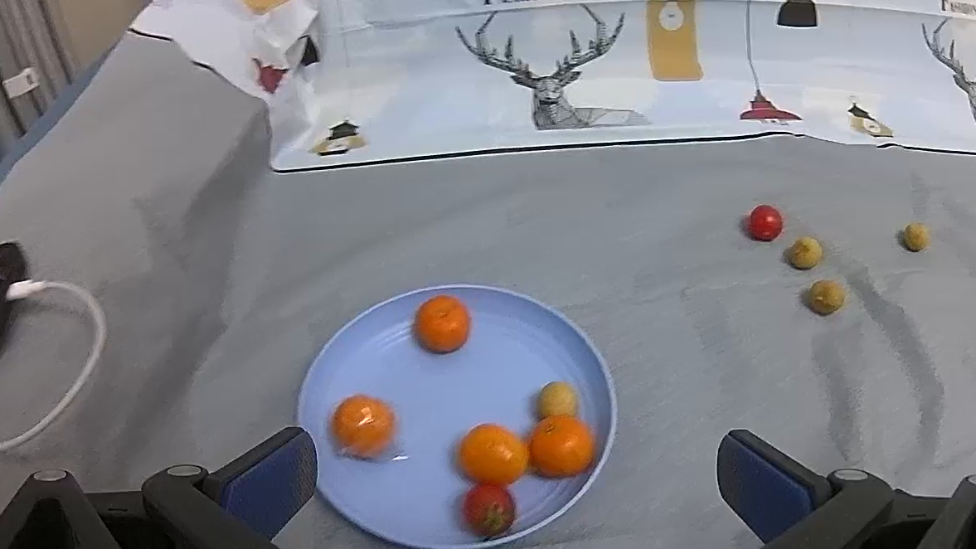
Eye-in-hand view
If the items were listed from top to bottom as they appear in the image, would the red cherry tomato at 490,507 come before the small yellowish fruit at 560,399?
no
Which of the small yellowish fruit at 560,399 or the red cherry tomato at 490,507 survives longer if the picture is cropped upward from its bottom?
the small yellowish fruit
